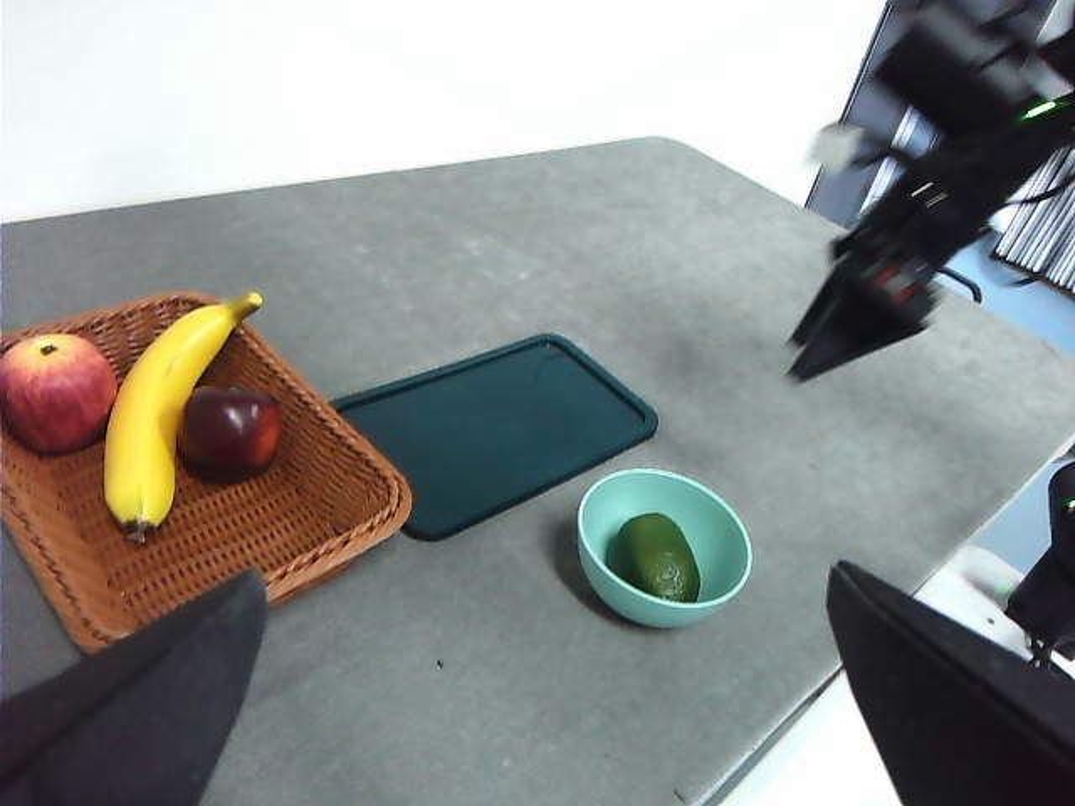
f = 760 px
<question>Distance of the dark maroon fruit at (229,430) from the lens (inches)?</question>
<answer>19.7 inches.</answer>
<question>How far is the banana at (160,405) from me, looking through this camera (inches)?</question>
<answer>20.5 inches.</answer>
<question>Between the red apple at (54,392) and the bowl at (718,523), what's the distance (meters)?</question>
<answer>0.451 meters.</answer>
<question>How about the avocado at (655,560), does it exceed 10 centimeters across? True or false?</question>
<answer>False.</answer>
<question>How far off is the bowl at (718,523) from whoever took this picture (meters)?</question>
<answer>0.551 meters.</answer>
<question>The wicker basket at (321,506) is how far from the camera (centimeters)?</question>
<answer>52.7 centimeters.</answer>
